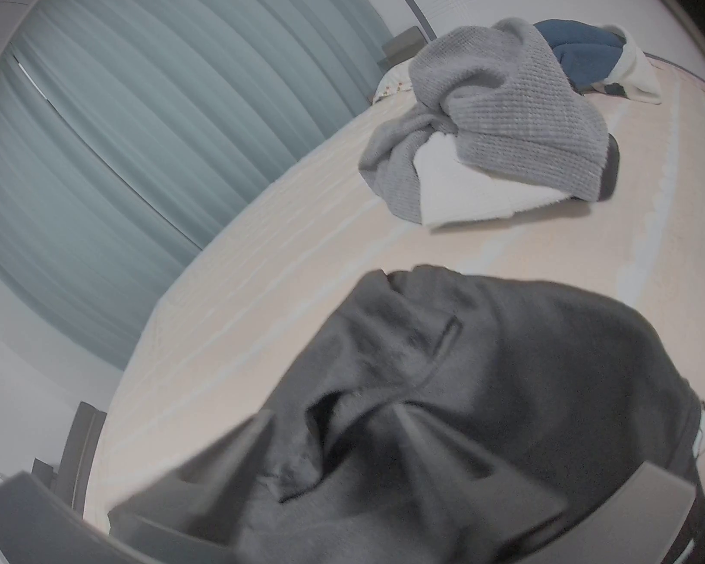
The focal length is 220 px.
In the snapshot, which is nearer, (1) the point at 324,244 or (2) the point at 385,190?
(2) the point at 385,190

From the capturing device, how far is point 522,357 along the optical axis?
6.8cm

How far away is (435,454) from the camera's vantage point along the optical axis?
0.237 ft

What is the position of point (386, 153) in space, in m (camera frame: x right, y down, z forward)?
(0.037, -0.134, 0.218)

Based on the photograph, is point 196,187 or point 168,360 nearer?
point 168,360

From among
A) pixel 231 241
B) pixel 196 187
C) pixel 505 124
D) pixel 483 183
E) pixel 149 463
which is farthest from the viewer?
pixel 196 187

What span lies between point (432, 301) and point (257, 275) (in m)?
0.260

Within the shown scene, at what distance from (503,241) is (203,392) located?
0.979 ft

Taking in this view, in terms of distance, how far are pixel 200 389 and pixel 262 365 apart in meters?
0.110

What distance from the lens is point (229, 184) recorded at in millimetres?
1065

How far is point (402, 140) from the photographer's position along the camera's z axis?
0.201 m

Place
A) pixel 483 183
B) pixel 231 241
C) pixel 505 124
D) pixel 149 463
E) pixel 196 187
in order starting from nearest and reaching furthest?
pixel 505 124 → pixel 483 183 → pixel 149 463 → pixel 231 241 → pixel 196 187

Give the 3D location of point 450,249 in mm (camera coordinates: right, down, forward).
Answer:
(67, -23, 148)

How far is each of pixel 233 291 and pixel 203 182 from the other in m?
1.083

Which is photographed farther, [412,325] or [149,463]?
[149,463]

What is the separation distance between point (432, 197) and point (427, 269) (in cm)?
6.1

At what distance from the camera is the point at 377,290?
4.74 inches

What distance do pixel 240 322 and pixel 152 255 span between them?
1.396 m

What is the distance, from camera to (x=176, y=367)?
273 millimetres

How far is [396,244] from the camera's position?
0.594 feet

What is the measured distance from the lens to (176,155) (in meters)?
0.880

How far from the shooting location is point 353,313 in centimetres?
12.2

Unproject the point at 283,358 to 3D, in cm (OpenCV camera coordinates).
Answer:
(-5.3, 5.9, 16.2)
